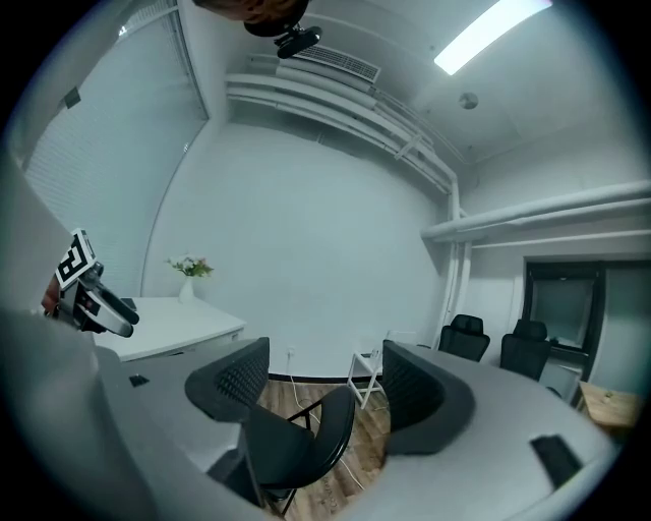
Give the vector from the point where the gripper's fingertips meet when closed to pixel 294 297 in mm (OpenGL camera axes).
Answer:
(-300, -267, -1327)

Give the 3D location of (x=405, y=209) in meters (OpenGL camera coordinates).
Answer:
(1.054, 0.739, -1.851)

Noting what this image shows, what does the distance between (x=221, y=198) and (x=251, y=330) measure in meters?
1.309

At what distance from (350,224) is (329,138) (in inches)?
44.97

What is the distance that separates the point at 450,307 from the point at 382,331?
0.907 m

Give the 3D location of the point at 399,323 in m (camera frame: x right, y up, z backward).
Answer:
(0.924, -0.747, -1.772)

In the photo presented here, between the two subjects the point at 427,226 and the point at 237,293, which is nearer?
the point at 237,293

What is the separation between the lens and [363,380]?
5.300 ft

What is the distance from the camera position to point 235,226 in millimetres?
1300

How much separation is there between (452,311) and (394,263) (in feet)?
3.187

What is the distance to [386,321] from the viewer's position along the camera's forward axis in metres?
1.716

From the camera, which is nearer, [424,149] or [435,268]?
[424,149]

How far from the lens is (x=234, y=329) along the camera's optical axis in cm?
79.7

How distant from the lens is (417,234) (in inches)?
74.75

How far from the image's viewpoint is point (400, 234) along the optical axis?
180.7 cm

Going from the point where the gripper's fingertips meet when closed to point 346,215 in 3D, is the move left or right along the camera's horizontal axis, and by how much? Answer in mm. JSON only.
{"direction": "right", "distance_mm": 222}

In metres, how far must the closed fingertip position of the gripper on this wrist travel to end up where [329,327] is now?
1.536

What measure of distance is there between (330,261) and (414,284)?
3.960 ft

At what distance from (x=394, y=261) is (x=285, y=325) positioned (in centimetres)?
141.9

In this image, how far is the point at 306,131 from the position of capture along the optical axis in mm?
1507

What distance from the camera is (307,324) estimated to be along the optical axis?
1.460 m

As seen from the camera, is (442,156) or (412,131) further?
(442,156)

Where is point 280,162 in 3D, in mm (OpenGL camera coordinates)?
(-494, 1091, -1423)

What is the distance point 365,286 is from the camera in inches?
64.77

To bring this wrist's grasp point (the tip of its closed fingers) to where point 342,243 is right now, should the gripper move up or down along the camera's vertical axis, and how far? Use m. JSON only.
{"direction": "up", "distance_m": 0.268}
